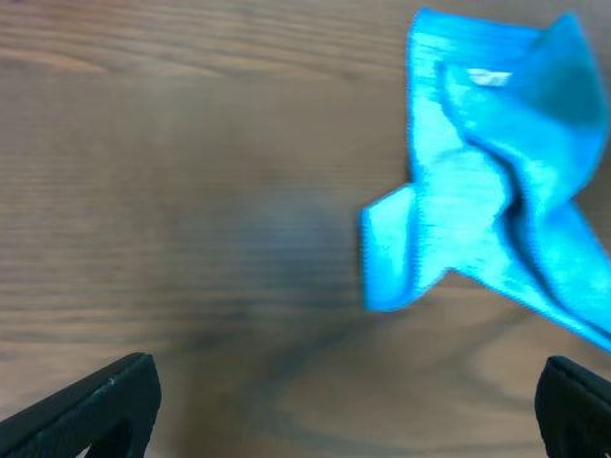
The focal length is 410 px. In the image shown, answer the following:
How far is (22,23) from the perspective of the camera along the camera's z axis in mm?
287

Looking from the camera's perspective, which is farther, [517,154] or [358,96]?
[358,96]

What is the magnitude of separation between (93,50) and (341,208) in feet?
0.643

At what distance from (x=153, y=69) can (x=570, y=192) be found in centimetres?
28.4

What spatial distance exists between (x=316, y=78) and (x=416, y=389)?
0.225 meters

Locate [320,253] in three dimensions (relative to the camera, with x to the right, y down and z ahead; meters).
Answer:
(0.009, 0.015, 0.244)

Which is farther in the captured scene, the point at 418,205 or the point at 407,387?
the point at 418,205

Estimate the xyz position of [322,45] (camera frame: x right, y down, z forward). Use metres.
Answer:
(0.014, -0.146, 0.327)

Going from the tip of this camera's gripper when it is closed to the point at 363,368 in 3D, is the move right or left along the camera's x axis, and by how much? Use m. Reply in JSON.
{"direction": "right", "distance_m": 0.023}

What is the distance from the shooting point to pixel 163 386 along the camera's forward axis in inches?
7.89

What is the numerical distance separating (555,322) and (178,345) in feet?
0.732

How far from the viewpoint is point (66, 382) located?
0.196 meters

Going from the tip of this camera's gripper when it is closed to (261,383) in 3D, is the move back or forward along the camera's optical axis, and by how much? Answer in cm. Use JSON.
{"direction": "forward", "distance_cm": 11.2}

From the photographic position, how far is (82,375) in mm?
198

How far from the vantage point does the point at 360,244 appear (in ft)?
0.822

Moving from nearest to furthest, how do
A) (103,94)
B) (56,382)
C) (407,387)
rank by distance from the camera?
1. (56,382)
2. (407,387)
3. (103,94)

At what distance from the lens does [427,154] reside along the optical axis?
0.285 m

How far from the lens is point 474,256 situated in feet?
0.816

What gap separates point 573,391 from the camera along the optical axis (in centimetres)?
7.6

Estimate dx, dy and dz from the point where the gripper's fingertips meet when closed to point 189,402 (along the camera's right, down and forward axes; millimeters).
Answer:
(-62, 48, 104)

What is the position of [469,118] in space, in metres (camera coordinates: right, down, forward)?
(0.124, -0.083, 0.302)

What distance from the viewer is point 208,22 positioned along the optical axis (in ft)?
1.041

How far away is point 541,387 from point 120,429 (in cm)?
9.1

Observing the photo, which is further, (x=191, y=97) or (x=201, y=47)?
(x=201, y=47)

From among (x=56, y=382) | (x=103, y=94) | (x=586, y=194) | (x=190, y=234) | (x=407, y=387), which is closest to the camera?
(x=56, y=382)

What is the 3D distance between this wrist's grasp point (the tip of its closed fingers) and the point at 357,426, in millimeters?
128

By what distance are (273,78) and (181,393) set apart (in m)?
0.215
